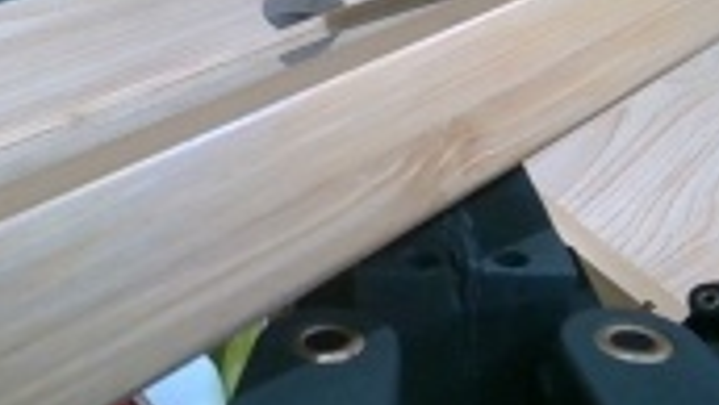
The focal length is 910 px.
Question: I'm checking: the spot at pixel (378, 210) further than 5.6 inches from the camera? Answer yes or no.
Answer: no

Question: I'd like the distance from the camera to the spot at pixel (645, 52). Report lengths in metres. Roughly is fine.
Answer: 0.10 metres

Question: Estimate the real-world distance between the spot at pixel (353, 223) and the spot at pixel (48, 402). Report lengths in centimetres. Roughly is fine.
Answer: 3 centimetres

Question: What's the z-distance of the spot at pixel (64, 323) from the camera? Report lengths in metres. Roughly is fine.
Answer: 0.06 metres

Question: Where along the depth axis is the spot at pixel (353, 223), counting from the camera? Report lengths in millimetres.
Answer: 75 millimetres

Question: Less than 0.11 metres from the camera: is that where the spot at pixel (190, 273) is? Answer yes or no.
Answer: yes

